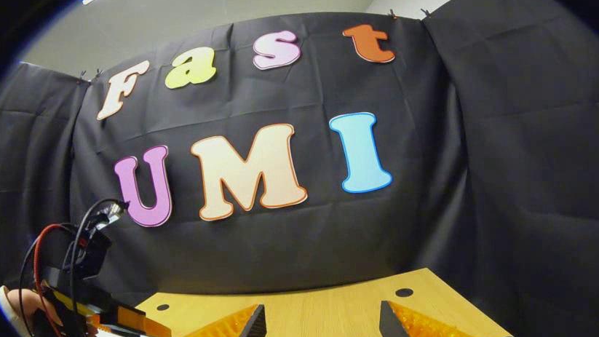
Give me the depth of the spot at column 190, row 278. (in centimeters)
74.4 cm

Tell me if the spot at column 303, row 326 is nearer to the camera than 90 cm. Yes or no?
Yes

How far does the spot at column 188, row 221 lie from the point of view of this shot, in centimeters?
75.2 cm

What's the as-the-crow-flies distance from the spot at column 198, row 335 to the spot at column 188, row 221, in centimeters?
75.9 cm

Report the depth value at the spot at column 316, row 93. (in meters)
0.873 m

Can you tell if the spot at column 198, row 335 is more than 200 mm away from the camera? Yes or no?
No

